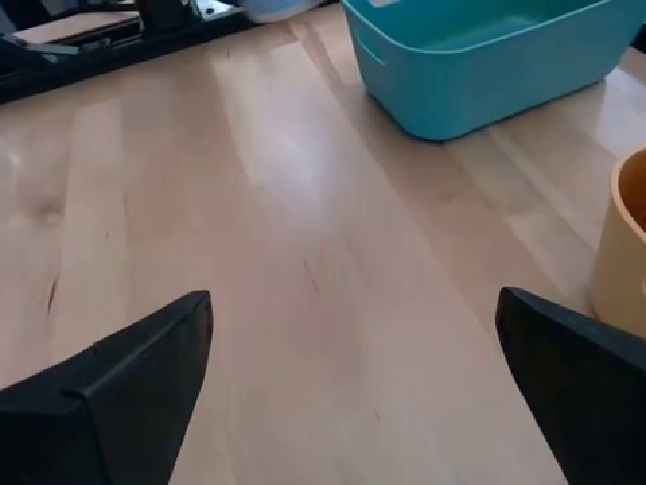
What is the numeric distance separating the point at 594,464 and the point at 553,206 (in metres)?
0.22

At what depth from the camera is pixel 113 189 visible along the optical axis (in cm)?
34.2

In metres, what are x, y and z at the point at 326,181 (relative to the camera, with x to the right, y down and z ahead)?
(0.002, -0.044, 0.313)

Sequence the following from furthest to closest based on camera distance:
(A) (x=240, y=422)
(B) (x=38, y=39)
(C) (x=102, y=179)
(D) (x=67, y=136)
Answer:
(B) (x=38, y=39) → (D) (x=67, y=136) → (C) (x=102, y=179) → (A) (x=240, y=422)

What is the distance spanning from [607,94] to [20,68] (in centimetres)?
53.9

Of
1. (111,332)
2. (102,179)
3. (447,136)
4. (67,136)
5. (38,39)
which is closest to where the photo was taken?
(111,332)

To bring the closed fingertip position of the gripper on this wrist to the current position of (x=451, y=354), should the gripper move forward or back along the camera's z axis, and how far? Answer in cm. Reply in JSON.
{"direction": "forward", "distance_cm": 11.2}

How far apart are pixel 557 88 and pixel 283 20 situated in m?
0.31

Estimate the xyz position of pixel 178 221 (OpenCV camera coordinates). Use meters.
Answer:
(-0.103, -0.015, 0.309)

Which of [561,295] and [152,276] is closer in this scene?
[561,295]

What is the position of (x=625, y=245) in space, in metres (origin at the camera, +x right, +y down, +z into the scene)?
(0.120, 0.001, 0.173)

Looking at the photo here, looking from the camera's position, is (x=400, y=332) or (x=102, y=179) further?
(x=102, y=179)

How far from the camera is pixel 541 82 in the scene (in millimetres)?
301

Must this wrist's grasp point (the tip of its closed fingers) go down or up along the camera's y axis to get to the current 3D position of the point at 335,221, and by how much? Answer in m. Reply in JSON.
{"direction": "up", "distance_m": 0.032}

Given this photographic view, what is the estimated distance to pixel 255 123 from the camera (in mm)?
369

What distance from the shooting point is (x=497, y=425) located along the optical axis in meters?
0.20

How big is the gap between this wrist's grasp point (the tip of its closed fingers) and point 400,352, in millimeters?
127

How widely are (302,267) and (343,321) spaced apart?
0.151ft

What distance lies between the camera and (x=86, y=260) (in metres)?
0.30

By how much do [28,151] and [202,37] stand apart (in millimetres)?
213

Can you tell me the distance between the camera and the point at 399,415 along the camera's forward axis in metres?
0.21

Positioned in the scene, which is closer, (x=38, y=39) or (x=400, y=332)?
(x=400, y=332)

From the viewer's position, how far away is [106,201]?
13.15 inches

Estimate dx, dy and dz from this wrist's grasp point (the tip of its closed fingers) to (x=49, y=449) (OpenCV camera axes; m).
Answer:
(-0.042, 0.006, -0.059)

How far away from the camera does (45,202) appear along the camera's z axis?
344 mm

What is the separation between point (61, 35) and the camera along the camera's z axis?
0.53 m

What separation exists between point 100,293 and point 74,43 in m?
0.35
